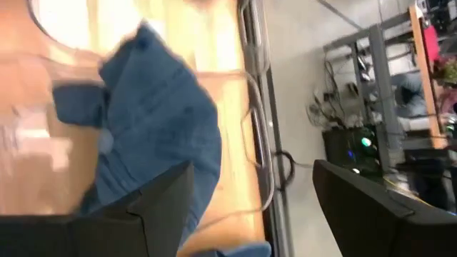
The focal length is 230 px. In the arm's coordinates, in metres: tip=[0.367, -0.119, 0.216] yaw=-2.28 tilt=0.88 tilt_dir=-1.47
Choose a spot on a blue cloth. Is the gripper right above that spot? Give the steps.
Blue cloth: pixel (151, 108)
Where the gripper would land: (136, 176)
Offset right in the image ≈ -0.002 m
Offset up in the image ≈ 0.064 m
Image right, in the arm's axes = (cos(yaw), sin(yaw)) = (cos(-2.28), sin(-2.28)) = (-0.651, -0.759)
Image up, in the arm's axes = (-sin(yaw), cos(yaw)) = (0.759, -0.651)
Move = offset right × image right + offset up × image up = -0.002 × (-0.651, -0.759) + 0.064 × (0.759, -0.651) = (0.050, -0.040) m
New position = tip + move = (0.367, -0.119) + (0.050, -0.040) = (0.417, -0.159) m
Length of the move = √(0.050² + (-0.040)²) = 0.064 m
Lined up (within 0.02 m)? 0.064 ≥ 0.02, so no
